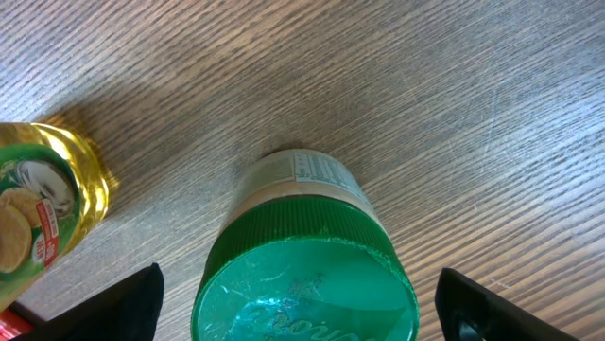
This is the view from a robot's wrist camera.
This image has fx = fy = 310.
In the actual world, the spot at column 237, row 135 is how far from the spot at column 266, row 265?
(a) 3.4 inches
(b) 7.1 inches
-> (a)
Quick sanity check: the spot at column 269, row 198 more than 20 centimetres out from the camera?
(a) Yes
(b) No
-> (b)
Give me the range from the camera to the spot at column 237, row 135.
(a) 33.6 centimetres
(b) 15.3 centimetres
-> (b)
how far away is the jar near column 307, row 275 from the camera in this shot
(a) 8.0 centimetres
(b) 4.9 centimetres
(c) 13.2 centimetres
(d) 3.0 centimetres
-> (a)
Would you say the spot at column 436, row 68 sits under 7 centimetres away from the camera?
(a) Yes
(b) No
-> (b)
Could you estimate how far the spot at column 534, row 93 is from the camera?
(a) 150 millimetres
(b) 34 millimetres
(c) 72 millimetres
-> (a)
